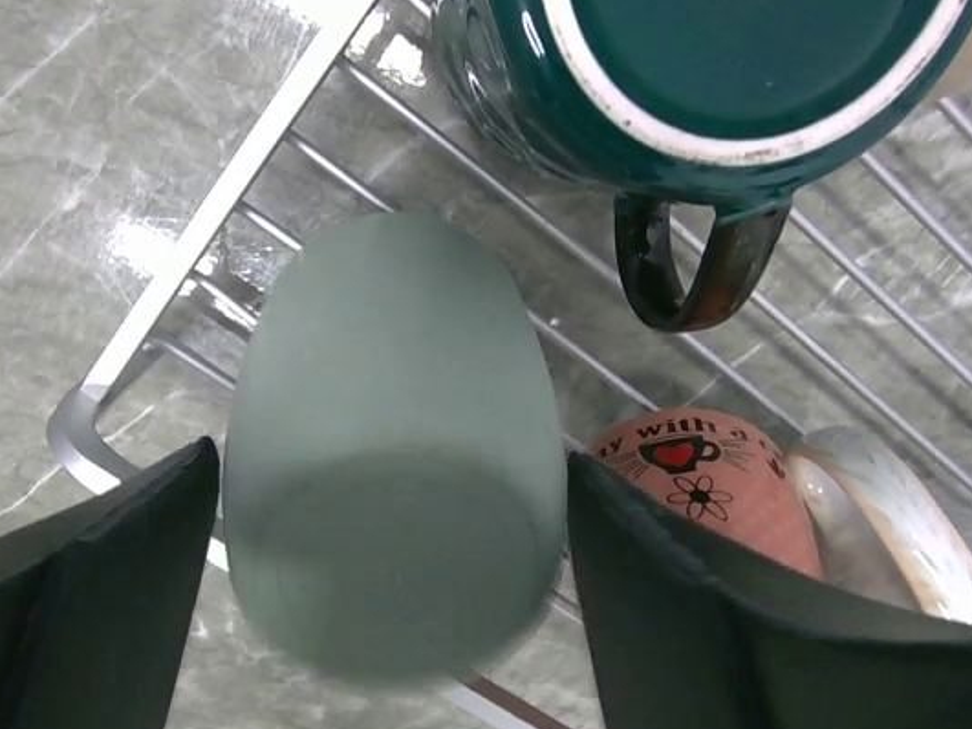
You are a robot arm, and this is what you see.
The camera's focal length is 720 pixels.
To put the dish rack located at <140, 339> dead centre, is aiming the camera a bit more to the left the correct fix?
yes
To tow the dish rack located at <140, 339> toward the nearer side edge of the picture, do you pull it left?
yes
